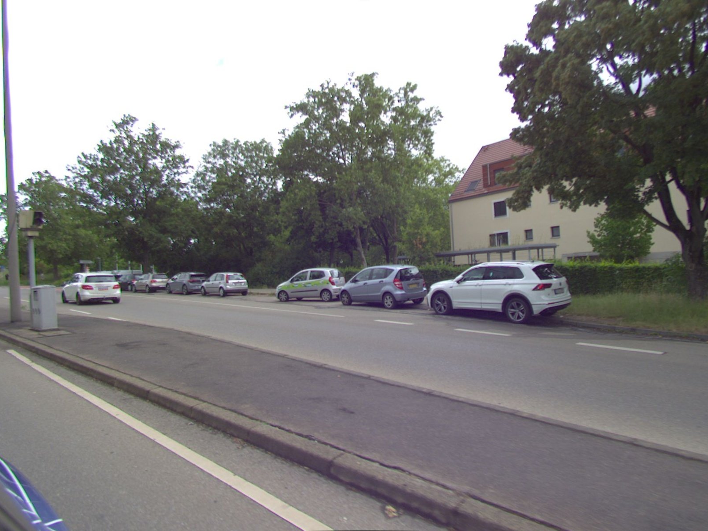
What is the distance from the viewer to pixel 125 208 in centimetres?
4113

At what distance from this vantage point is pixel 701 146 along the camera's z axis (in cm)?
1030

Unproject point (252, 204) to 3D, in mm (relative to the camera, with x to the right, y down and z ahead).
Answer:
(-9587, -5635, 42084)

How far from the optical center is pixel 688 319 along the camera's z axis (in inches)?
408

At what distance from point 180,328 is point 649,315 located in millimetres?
12863

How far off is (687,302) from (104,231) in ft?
134

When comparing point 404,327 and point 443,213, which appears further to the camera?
point 443,213

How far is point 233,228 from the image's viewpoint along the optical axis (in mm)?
43335

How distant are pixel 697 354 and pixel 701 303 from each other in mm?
5511

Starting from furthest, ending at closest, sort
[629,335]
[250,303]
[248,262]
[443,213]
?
[443,213]
[248,262]
[250,303]
[629,335]

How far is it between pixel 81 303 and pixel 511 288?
1939cm

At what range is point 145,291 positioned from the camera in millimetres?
34736

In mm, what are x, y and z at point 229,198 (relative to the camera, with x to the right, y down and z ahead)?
(-11662, -6172, 41920)

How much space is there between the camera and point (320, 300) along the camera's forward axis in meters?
20.8

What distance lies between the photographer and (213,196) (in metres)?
42.1

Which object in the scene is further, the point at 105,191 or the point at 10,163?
the point at 105,191

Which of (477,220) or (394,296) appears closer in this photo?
(394,296)

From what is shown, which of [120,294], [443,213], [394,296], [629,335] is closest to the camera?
[629,335]

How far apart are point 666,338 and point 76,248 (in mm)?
79158

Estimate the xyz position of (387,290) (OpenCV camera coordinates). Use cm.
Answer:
(125, 92, 1637)

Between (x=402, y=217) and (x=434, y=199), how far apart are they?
8.58 meters

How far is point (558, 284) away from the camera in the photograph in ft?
38.6

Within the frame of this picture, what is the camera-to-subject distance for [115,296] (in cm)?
2123
